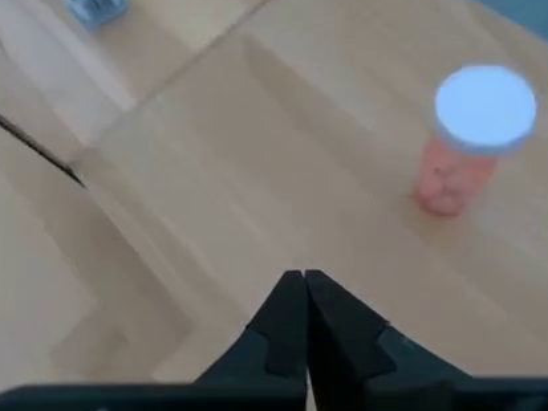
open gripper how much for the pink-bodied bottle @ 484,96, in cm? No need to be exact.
Measured across, the pink-bodied bottle @ 484,96 comes to 2 cm.

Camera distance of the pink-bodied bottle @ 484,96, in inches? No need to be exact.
The distance from the camera to the pink-bodied bottle @ 484,96 is 5 in.

